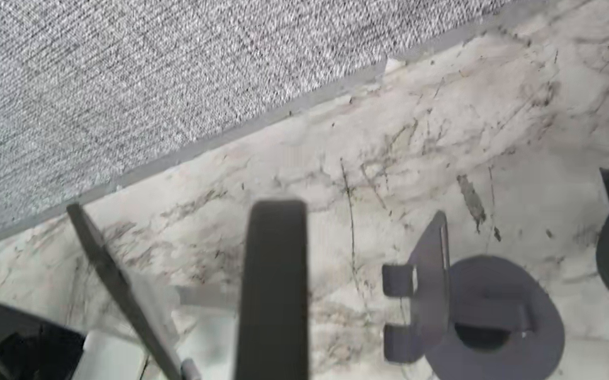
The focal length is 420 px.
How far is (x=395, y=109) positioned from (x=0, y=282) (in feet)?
2.043

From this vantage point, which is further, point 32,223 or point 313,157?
point 32,223

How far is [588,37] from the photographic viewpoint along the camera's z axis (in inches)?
12.89

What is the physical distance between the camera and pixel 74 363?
14.87 inches

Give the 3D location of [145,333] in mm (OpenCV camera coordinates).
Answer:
(-99, 83, 257)

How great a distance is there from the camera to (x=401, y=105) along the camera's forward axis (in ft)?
1.272

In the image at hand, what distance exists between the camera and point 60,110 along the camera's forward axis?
526 mm

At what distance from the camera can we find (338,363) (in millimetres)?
311

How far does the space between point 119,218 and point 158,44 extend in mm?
217

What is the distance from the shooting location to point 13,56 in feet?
1.509

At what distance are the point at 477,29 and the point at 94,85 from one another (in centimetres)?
42.3

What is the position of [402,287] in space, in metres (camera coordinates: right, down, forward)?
(0.060, 0.057, 0.268)

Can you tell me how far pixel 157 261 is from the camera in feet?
1.510

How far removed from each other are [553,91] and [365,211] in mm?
163

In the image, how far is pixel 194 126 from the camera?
1.769ft

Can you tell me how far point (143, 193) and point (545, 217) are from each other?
0.443 meters

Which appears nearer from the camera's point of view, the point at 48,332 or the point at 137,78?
the point at 48,332

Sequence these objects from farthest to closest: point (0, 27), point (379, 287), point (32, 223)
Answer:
point (32, 223) > point (0, 27) > point (379, 287)

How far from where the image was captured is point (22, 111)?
1.737 feet

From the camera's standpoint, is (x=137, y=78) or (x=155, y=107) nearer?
(x=137, y=78)

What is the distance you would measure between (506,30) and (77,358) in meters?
0.469

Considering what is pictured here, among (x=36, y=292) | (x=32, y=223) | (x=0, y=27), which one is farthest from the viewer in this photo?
(x=32, y=223)

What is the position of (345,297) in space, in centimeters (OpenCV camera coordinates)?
(3.1, 7.8, 33.2)
